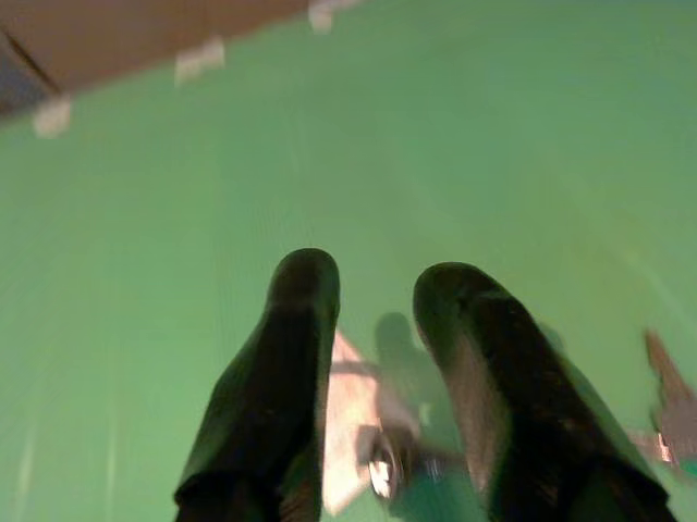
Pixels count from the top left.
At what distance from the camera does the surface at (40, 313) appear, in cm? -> ~24.9 cm
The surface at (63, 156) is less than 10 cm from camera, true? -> no
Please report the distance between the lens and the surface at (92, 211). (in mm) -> ~289 mm
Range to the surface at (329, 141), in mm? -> ~271 mm
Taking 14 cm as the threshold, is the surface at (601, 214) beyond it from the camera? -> yes
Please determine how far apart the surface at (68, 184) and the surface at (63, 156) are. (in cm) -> ~3.9 cm
